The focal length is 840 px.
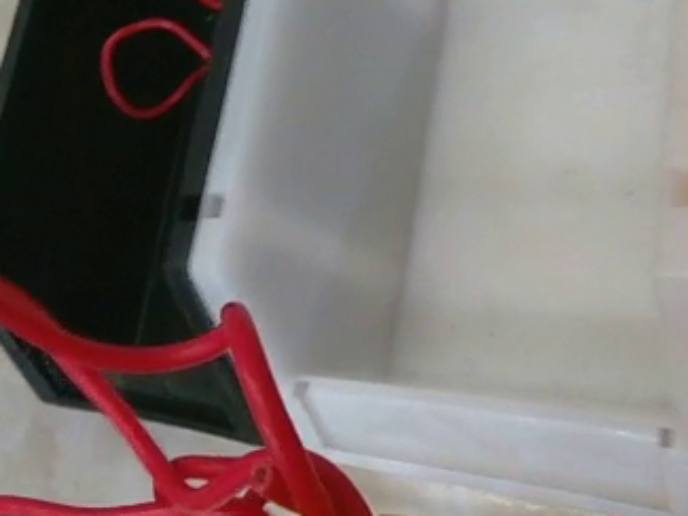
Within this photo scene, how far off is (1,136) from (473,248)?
0.163m

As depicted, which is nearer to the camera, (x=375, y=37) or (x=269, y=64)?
(x=269, y=64)

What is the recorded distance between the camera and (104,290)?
0.313 m

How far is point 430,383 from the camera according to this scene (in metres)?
0.242

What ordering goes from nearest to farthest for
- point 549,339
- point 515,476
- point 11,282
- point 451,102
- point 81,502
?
point 515,476 → point 549,339 → point 451,102 → point 11,282 → point 81,502

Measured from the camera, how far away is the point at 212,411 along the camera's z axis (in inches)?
9.64

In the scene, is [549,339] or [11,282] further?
[11,282]

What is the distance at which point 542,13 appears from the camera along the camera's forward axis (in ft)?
0.830

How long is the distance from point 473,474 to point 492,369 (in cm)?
4.2

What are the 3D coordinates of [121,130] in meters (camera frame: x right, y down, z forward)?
(-0.085, -0.049, 0.318)

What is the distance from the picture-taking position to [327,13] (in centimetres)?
22.3

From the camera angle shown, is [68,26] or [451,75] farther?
[68,26]

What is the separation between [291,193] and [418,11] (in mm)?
84

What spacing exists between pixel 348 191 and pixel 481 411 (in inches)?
2.96

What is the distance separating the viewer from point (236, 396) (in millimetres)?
228

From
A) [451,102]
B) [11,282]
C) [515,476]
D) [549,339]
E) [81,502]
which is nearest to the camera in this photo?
[515,476]

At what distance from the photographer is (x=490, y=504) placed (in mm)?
226

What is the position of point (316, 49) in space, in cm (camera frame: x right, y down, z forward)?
(-0.7, -5.5, 22.0)

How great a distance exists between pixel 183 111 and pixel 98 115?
41 millimetres

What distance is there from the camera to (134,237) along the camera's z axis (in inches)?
12.73

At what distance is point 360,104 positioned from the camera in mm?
235

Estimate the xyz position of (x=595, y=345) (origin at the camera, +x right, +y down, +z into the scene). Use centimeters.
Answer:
(6.6, 2.3, 21.7)

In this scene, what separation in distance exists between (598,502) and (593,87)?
0.118 m
